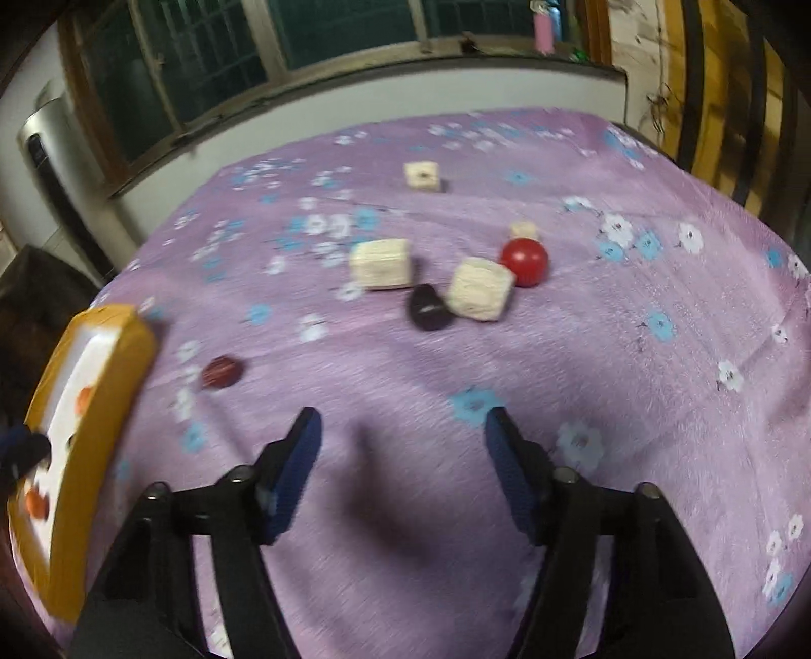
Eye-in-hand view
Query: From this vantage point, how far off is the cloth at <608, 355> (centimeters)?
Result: 13.3 cm
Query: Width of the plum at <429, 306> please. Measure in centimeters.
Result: 2.0 cm
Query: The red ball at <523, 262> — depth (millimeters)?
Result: 158 mm
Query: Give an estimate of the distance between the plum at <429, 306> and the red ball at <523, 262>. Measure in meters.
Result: 0.058 m
